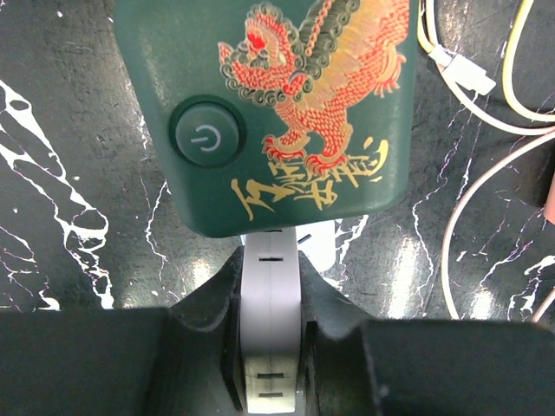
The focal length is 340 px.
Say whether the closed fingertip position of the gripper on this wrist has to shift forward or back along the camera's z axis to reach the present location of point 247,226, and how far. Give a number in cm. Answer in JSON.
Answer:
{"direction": "back", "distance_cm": 6.8}

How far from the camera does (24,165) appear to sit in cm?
15.8

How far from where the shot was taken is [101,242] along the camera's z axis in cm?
18.5

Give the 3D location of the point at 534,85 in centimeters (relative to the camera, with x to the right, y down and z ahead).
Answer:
(11.9, -5.9, 15.6)

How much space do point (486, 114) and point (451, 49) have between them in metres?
0.038

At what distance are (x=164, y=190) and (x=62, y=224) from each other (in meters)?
0.059

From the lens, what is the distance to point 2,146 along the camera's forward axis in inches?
6.01

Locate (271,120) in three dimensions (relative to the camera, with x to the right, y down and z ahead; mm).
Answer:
(-1, -18, 68)

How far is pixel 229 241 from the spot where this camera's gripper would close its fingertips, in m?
0.050

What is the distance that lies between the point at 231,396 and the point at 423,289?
0.584 ft

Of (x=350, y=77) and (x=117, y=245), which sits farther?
(x=117, y=245)

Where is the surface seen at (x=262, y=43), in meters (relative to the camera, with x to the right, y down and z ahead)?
(-0.003, -0.030, 0.060)

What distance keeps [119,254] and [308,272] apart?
12.8cm

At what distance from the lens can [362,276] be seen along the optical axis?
8.44 inches

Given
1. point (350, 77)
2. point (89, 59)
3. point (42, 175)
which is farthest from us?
point (42, 175)

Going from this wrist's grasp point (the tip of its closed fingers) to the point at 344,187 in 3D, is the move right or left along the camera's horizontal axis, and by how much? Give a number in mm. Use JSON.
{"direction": "right", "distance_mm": 17}

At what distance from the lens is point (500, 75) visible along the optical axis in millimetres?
152

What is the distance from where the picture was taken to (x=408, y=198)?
0.185m

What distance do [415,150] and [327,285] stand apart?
0.103 meters

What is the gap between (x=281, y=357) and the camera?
0.090 metres

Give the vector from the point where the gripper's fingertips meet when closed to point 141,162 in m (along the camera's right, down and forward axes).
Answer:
(-0.064, -0.043, 0.013)

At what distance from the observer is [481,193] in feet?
0.613

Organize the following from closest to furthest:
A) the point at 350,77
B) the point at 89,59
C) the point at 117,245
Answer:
1. the point at 350,77
2. the point at 89,59
3. the point at 117,245

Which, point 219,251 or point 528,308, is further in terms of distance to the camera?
point 528,308

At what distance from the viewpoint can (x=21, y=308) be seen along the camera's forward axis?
208 mm

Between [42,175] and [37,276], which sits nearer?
[42,175]
